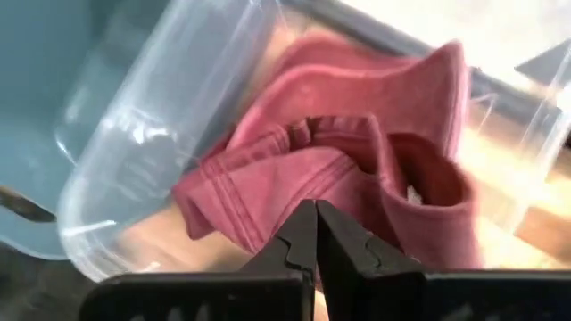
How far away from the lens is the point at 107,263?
14.1cm

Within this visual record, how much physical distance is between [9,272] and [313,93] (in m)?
0.308

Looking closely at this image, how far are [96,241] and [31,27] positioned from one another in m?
0.209

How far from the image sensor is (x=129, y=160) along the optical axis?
0.518 ft

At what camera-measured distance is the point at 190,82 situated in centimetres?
17.4

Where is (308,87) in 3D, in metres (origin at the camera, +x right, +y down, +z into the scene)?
(0.015, -0.064, 0.250)

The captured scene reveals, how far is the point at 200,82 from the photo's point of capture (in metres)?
0.182

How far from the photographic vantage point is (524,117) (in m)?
0.267

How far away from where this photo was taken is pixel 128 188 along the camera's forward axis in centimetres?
16.4

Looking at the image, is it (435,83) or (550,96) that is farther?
(550,96)

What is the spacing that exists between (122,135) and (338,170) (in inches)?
4.80

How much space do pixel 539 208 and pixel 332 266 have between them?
0.286 metres

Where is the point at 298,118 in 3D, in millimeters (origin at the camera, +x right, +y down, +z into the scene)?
(6, -36, 245)

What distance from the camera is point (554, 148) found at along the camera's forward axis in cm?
26.3

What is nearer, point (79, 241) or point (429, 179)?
point (79, 241)

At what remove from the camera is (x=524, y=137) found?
0.874 ft

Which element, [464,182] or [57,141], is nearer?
[464,182]

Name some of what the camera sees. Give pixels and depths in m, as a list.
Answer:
- red hat (357, 170): 0.185 m
